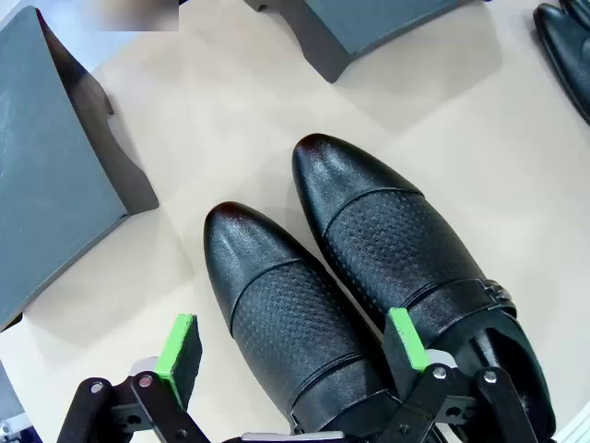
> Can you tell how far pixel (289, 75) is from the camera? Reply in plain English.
The depth is 27.5 cm.
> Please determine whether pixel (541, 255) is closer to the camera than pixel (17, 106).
no
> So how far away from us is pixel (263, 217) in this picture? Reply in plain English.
Close to 23.3 cm.
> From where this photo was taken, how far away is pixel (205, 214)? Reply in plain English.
Roughly 26.6 cm from the viewpoint.
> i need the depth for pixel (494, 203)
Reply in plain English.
Depth: 24.4 cm.
